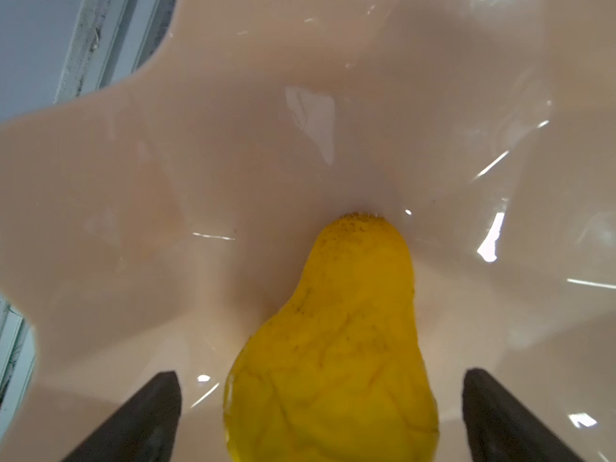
The distance separating the yellow pear located at 329,400 from the fingertips is two centimetres.
